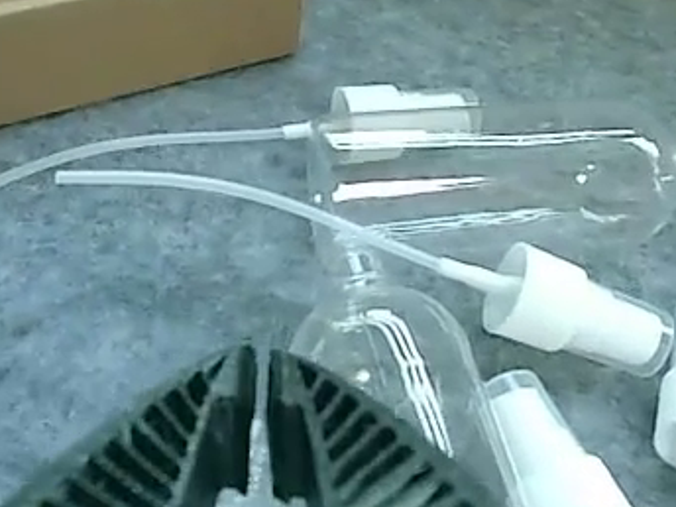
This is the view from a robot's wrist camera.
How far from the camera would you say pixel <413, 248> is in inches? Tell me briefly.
9.6 inches, roughly.
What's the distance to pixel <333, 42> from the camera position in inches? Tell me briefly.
Looks like 11.9 inches.
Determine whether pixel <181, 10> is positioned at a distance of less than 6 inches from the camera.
no
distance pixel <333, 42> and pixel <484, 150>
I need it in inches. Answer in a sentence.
My estimate is 2.7 inches.
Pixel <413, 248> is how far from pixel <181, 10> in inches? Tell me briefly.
About 3.9 inches, straight-line.
